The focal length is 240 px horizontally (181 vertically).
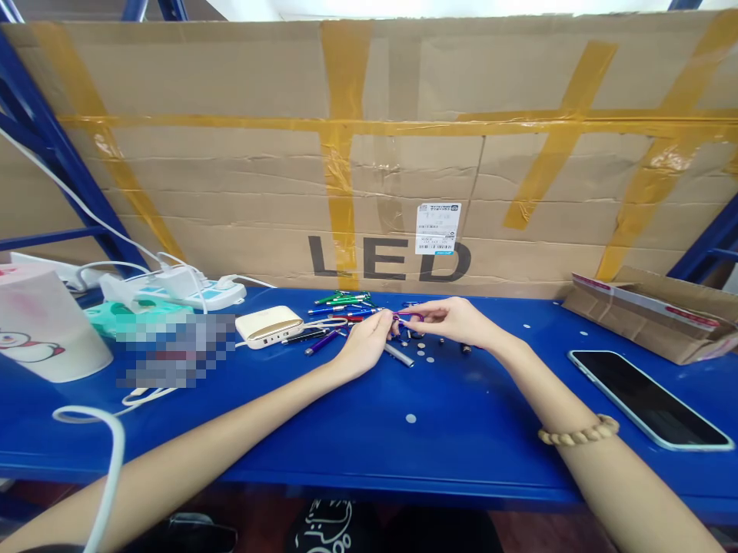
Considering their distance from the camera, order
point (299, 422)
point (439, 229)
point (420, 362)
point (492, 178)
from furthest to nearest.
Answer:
point (439, 229) → point (492, 178) → point (420, 362) → point (299, 422)

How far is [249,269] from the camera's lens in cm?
56.6

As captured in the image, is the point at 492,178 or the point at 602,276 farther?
the point at 602,276

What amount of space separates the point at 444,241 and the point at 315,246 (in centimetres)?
26.0

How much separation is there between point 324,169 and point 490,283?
1.401ft

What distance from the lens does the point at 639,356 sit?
338 mm

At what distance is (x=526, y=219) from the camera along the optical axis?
40.9 cm

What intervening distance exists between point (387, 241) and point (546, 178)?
29.6cm

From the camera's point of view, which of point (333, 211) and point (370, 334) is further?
point (333, 211)

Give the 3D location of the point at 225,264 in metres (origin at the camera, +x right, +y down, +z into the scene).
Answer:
(-0.315, -0.035, 0.567)

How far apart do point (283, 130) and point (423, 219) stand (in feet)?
0.93

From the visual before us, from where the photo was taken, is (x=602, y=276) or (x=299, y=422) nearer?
(x=299, y=422)

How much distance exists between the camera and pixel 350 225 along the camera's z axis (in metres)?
0.47

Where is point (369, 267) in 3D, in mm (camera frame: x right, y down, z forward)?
(2, -26, 521)

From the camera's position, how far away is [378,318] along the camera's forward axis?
0.31 metres

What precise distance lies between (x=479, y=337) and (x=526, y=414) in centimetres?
12.4

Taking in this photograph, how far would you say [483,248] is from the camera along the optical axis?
45.7cm

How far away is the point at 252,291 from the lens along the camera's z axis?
573mm

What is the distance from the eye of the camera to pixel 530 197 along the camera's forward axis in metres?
0.39

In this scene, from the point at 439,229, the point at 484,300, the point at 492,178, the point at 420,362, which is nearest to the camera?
the point at 420,362

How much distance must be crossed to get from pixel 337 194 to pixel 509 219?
31.2 cm

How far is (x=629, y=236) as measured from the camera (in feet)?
1.35

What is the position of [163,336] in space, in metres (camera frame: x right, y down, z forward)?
(-0.279, 0.110, 0.357)
